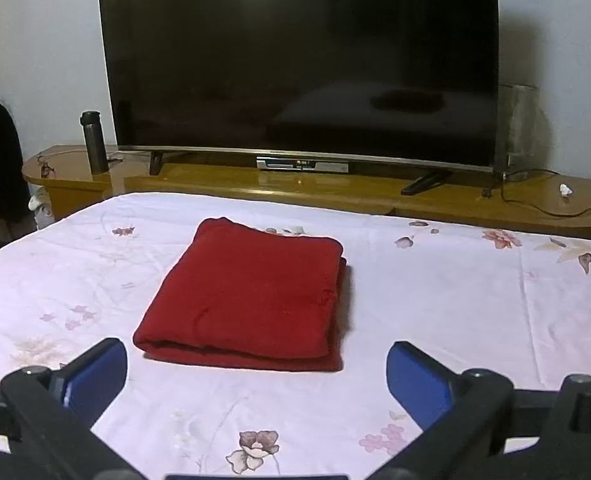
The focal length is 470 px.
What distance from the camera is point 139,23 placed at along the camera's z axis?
128.3 centimetres

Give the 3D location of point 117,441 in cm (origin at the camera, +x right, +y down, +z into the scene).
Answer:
(-15.3, 17.6, 36.3)

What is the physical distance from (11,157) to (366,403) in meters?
2.253

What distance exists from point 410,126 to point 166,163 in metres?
0.794

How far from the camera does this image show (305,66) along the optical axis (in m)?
1.189

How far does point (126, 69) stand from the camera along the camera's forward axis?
1.370 m

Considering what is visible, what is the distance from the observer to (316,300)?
0.523m

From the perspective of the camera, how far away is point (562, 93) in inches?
47.56

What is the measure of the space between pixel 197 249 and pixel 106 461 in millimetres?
590

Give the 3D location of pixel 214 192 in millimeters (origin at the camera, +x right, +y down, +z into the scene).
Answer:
(-220, -131, 1277)

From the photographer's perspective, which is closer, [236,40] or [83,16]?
[236,40]

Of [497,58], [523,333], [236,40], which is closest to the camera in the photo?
[523,333]

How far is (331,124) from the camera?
123.7 centimetres

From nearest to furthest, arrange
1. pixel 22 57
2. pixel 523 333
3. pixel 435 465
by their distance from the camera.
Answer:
pixel 435 465, pixel 523 333, pixel 22 57

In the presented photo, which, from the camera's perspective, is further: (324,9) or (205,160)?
(205,160)

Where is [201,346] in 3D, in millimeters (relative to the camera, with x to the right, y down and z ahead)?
(-95, 108, 464)

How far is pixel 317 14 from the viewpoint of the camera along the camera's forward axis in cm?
111.5

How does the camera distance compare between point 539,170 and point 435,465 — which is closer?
point 435,465

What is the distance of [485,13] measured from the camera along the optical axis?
3.190 feet

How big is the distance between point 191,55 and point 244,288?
0.973 meters

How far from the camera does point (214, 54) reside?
1256 mm

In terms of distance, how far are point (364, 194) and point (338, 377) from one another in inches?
30.52

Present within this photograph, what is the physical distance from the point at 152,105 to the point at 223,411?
1.214m
